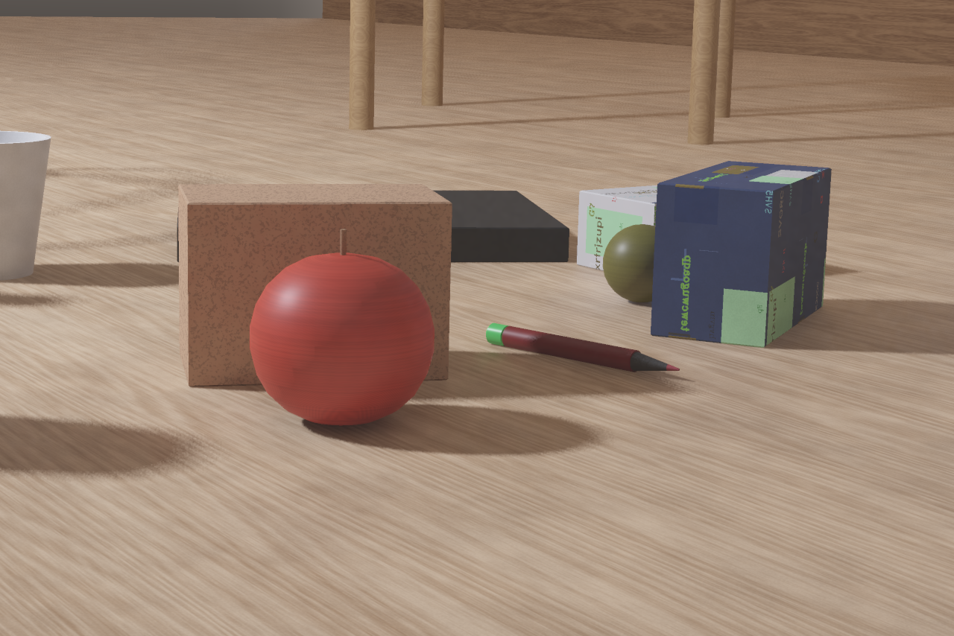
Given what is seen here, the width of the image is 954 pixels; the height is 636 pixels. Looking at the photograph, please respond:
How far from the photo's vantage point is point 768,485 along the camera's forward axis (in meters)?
0.644

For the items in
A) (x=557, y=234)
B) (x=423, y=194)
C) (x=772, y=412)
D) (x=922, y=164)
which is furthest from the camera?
(x=922, y=164)

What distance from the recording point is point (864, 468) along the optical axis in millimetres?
670

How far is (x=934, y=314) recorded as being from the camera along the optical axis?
98.2 cm

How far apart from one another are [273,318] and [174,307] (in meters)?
0.270

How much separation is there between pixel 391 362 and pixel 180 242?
16.7cm

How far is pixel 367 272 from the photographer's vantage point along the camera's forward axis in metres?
0.693

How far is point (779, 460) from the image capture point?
2.226ft

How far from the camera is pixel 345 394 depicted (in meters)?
0.684

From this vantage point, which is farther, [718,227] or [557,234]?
[557,234]

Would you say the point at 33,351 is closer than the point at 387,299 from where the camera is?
No

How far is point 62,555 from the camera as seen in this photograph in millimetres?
550

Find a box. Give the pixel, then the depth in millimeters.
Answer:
[739,252], 878 millimeters

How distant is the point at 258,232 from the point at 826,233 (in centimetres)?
36.2

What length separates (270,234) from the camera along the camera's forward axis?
76.5 cm

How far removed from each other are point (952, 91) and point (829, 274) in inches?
76.54

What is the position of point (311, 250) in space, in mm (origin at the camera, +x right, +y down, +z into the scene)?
(-72, -29, 770)

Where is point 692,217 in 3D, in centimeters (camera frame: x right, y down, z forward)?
(10.7, -5.0, 88.5)
